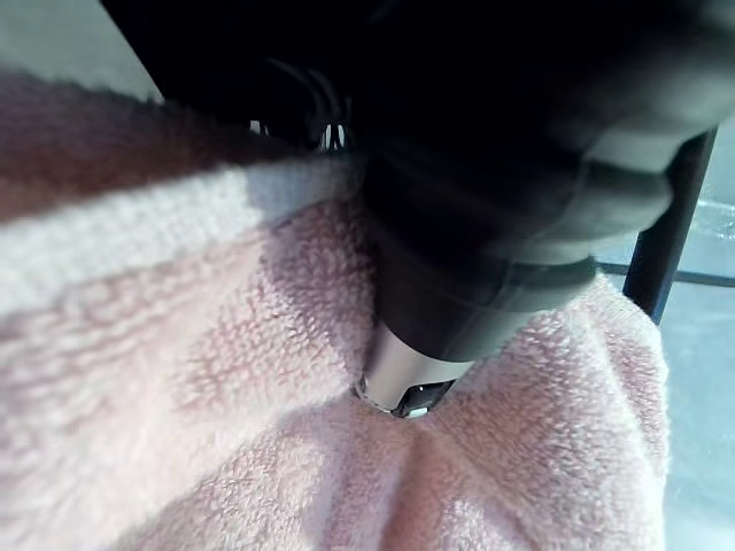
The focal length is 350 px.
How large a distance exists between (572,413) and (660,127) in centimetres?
6.2

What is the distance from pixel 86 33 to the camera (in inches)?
4.42

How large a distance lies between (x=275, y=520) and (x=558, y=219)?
106 millimetres

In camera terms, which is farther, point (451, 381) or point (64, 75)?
point (64, 75)

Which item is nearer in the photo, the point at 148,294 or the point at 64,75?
the point at 148,294

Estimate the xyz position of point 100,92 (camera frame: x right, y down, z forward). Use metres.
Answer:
(-0.058, -0.041, 0.072)

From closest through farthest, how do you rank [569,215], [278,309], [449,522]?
[569,215], [278,309], [449,522]

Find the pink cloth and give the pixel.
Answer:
[208,414]

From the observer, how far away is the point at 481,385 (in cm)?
8.8

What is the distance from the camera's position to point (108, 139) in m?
0.067

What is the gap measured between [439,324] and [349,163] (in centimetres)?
4.1

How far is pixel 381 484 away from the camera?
10.3 centimetres

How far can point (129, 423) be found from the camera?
7.2 centimetres

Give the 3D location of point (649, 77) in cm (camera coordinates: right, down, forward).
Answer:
(3.3, -2.5, 4.2)

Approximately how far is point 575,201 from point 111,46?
5.90 inches

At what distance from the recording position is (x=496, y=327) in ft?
0.230

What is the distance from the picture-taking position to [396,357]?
7.1cm

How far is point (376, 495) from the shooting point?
0.104 meters
